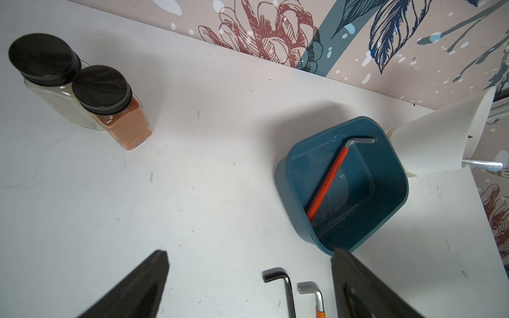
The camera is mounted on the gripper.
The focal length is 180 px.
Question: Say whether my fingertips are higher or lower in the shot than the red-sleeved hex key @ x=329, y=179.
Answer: Lower

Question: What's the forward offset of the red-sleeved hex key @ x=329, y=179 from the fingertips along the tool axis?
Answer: 8.6 inches

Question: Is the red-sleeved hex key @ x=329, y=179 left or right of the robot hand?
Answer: Right

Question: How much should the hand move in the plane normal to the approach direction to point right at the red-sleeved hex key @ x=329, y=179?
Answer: Right: 5.8 inches, down: 4.0 inches

